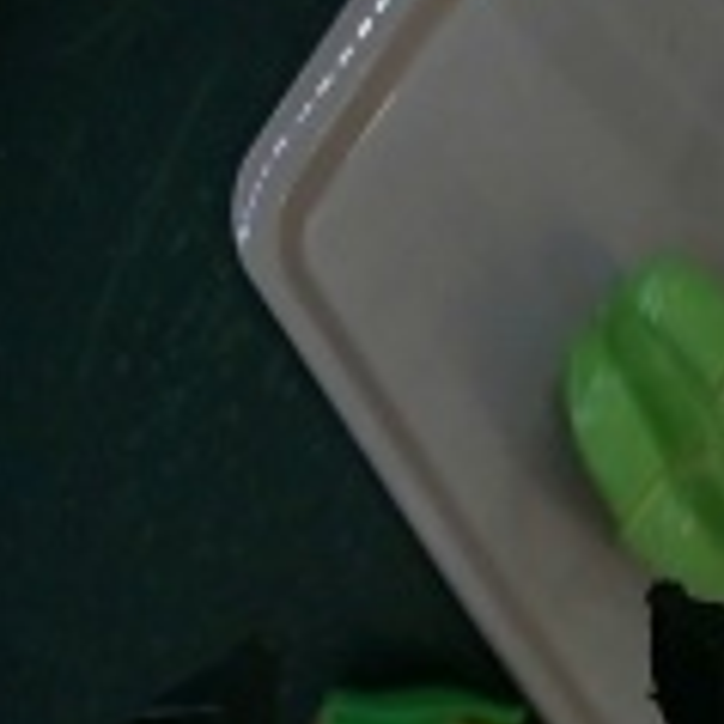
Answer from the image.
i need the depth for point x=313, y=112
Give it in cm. approx. 26.7 centimeters
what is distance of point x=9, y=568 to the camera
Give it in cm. approx. 27.3 centimeters
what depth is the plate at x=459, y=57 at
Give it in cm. approx. 26.8 centimeters
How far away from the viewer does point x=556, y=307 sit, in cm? approx. 26.6 centimeters
